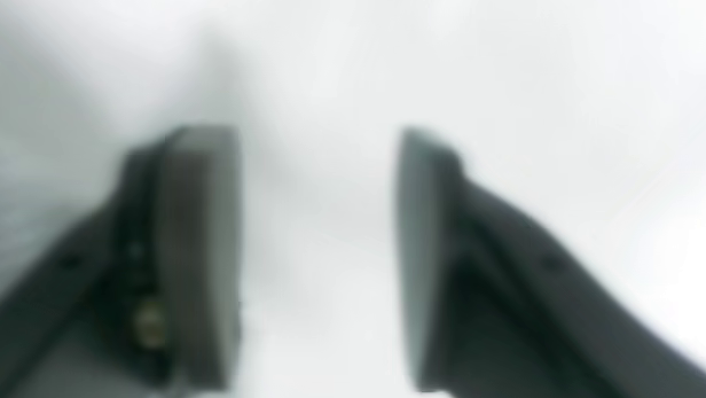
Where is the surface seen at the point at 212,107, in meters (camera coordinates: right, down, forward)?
(-0.040, -0.026, 0.175)

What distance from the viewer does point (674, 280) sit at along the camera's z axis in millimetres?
174

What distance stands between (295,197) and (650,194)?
97 mm

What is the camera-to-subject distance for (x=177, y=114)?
17.5cm

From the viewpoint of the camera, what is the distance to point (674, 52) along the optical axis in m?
0.179

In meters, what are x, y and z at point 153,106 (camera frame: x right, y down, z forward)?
(-0.057, -0.026, 0.175)

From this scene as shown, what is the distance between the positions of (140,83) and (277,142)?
1.69 inches

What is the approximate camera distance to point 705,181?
0.176m

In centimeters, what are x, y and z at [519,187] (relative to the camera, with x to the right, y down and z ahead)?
(4.5, -0.3, 17.5)

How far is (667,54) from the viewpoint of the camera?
0.179m

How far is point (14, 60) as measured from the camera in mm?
174

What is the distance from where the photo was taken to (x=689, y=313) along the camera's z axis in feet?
0.568

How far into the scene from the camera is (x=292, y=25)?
178mm

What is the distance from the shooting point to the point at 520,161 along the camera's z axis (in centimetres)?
17.6
